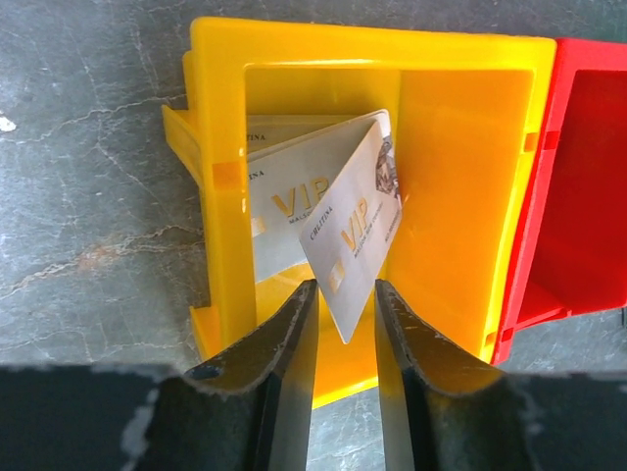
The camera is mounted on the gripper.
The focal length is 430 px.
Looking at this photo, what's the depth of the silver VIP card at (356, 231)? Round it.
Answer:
It's 0.16 m away.
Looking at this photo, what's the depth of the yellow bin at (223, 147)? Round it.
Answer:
It's 0.10 m away.
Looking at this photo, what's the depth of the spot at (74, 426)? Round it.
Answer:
It's 0.03 m away.
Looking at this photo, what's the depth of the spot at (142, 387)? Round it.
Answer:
It's 0.03 m away.
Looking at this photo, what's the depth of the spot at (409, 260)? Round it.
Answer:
It's 0.22 m away.
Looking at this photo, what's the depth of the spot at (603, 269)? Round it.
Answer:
It's 0.24 m away.
